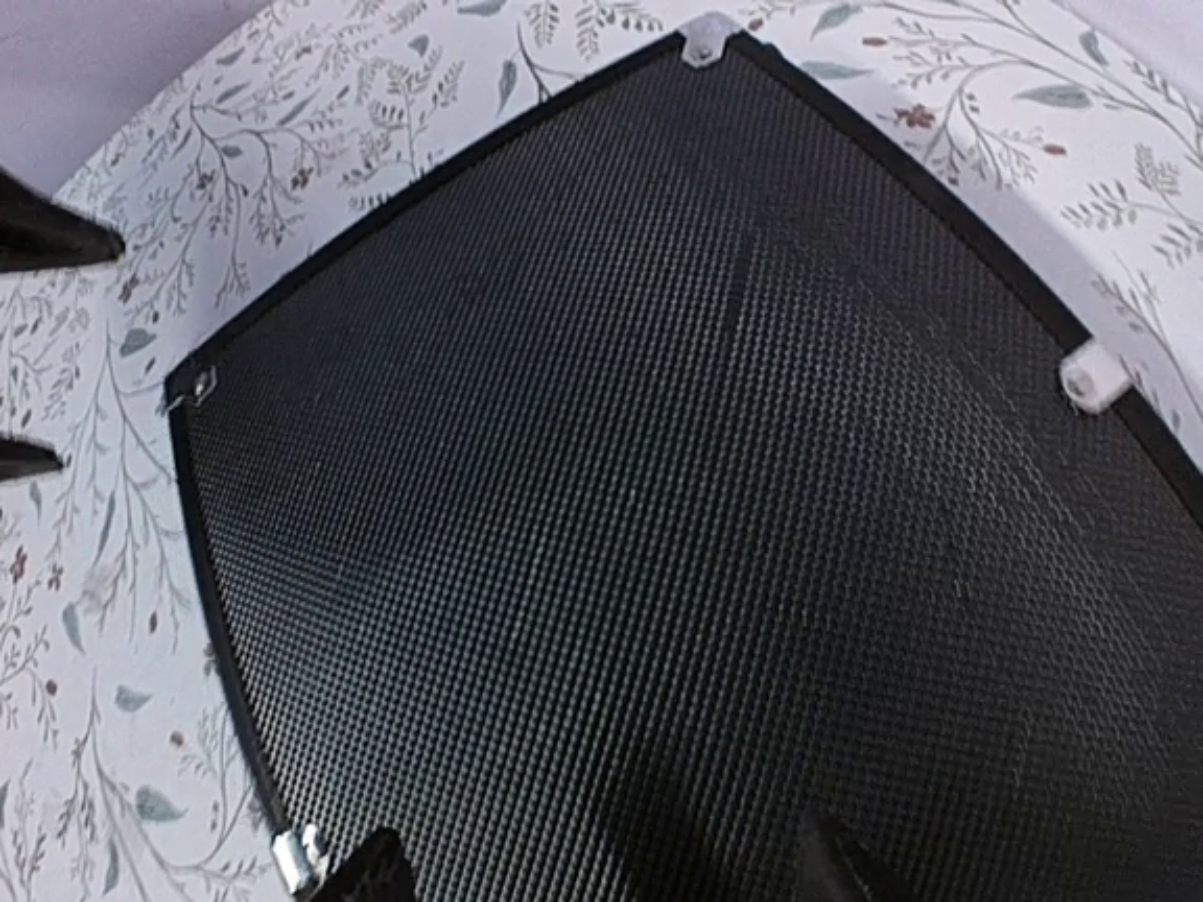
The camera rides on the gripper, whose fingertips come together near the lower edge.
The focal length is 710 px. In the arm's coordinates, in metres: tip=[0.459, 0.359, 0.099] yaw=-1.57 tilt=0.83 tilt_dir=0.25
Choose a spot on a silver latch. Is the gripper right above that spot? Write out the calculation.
Silver latch: pixel (711, 30)
Going straight down, the gripper lands at: (639, 841)
Offset right in the picture ~ 0.031 m
Offset up in the picture ~ 0.201 m
Picture right, in the arm's axes = (cos(yaw), sin(yaw)) = (cos(-1.57), sin(-1.57)) = (0.001, -1.000)
Picture up, in the arm's axes = (-sin(yaw), cos(yaw)) = (1.000, 0.001)
Move = offset right * picture right + offset up * picture up = 0.031 * (0.001, -1.000) + 0.201 * (1.000, 0.001) = (0.201, -0.031) m
Goal = tip + move = (0.459, 0.359) + (0.201, -0.031) = (0.660, 0.328) m
Length of the move = sqrt(0.201**2 + (-0.031)**2) = 0.203 m
Lined up (within 0.02 m)? 0.203 >= 0.02, so no
